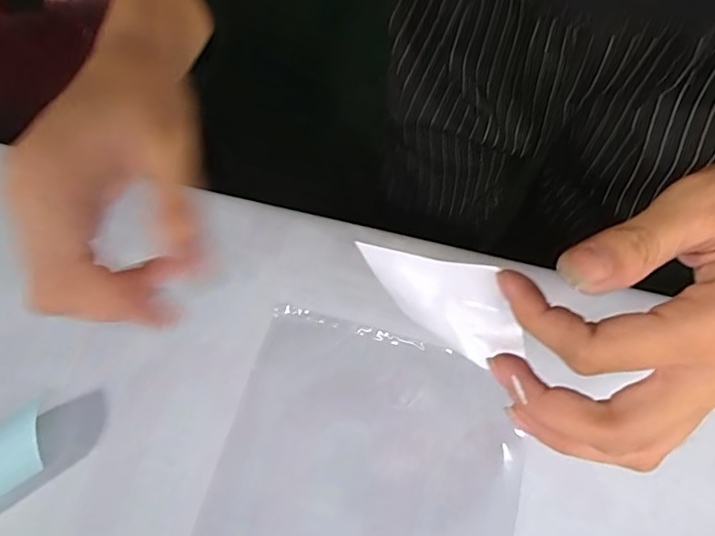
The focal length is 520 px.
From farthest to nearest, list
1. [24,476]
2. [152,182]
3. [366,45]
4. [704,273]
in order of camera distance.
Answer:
[366,45] > [24,476] > [152,182] > [704,273]

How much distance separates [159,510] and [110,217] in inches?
9.54

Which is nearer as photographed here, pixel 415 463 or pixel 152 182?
pixel 152 182

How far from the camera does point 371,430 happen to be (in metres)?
0.359

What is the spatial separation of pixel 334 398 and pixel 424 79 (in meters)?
0.287

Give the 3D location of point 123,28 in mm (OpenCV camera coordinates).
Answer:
(-97, -98, 217)

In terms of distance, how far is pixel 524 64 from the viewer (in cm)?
41.4

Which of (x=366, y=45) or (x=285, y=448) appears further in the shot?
(x=366, y=45)

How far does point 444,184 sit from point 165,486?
14.84 inches

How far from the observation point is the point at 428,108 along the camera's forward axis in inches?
18.70

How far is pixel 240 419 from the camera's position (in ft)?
1.193

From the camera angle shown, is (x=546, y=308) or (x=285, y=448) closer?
(x=546, y=308)

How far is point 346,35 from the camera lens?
1.650 ft

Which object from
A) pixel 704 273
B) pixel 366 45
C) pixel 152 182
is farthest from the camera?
pixel 366 45

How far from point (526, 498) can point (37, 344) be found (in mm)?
374

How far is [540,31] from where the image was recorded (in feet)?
1.255

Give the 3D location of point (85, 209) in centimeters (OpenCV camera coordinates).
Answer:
(-9.6, -2.0, 18.2)

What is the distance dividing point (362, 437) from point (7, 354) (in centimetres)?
28.3

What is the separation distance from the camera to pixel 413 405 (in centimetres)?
36.5

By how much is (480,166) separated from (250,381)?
1.029 ft

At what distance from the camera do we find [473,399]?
363mm

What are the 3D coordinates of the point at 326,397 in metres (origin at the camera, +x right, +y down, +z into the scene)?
(-0.022, 0.094, 0.371)

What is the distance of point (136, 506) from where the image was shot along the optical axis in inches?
13.42
